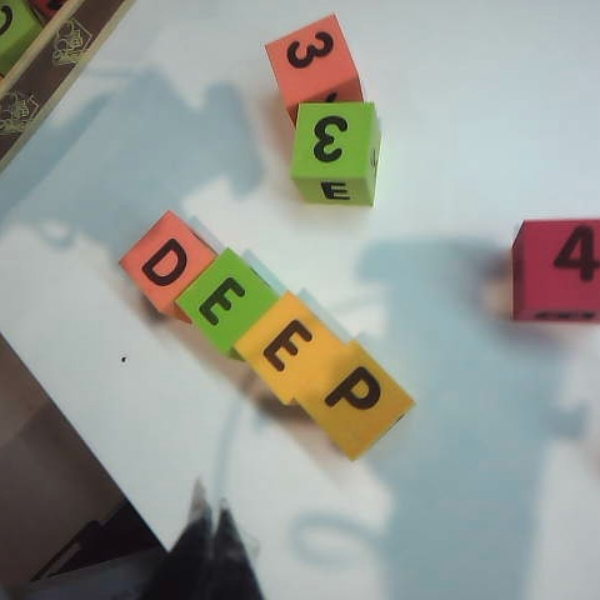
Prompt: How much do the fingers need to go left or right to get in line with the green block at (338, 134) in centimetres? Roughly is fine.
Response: Right by 5 cm.

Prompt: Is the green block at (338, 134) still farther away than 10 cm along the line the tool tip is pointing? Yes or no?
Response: Yes.

